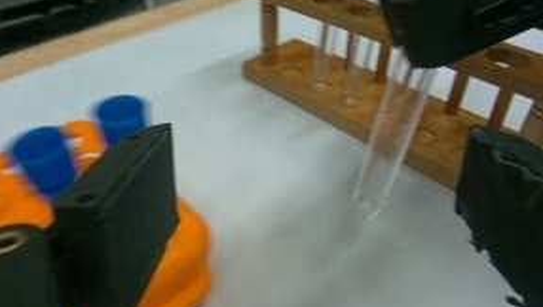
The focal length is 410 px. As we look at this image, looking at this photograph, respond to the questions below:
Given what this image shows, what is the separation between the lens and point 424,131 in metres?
0.279

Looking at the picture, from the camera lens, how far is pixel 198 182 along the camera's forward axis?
0.266m

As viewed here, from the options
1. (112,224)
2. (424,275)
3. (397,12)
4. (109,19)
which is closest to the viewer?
(112,224)

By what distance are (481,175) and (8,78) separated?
0.448m

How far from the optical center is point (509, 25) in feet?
0.351

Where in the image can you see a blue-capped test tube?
(393, 131)

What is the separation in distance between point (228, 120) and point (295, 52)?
0.098m

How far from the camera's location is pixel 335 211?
0.246 meters

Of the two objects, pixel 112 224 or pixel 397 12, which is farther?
pixel 397 12

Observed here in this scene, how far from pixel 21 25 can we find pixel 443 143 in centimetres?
212.5

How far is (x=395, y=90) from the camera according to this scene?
0.424ft

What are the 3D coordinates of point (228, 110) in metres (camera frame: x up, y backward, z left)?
(0.034, -0.326, 0.034)

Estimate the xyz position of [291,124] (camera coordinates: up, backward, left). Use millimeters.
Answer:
(22, -312, -15)

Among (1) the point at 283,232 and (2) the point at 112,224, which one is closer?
(2) the point at 112,224

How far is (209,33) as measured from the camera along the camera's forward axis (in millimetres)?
433

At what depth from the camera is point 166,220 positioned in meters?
0.093

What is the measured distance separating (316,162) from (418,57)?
168 millimetres

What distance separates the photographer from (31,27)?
1.859m
